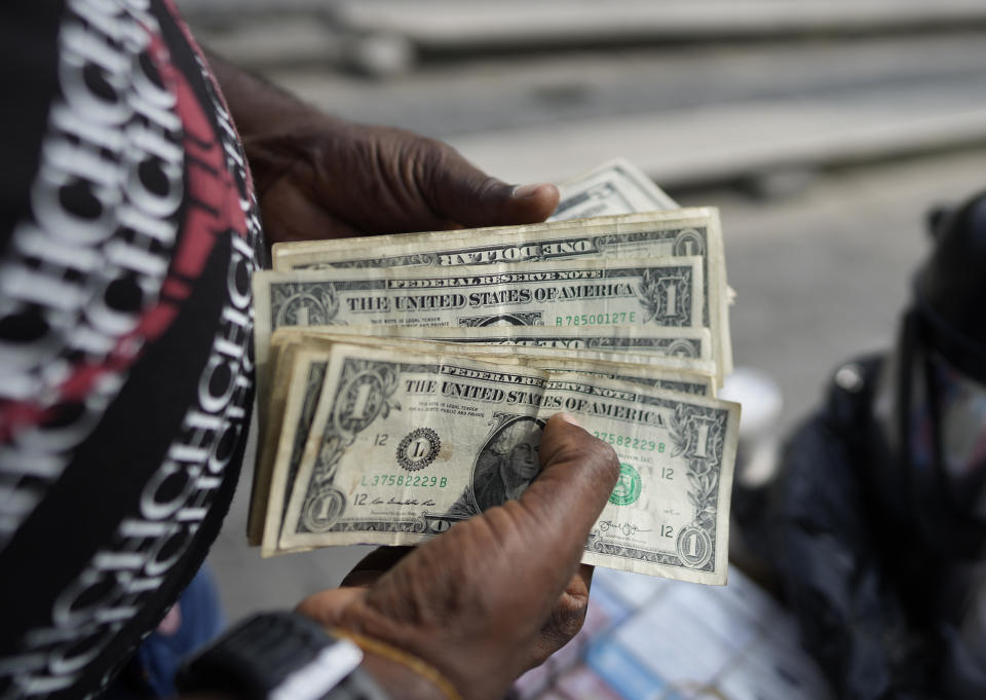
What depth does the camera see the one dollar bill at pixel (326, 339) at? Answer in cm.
Depth: 29 centimeters.
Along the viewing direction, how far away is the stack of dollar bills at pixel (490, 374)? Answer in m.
Somewhere near 0.30 meters.
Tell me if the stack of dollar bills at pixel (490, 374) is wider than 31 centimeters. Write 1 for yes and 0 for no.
0
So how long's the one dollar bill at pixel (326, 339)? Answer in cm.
15 centimeters.
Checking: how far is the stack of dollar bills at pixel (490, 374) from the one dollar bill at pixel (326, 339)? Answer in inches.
Straight line: 2 inches.
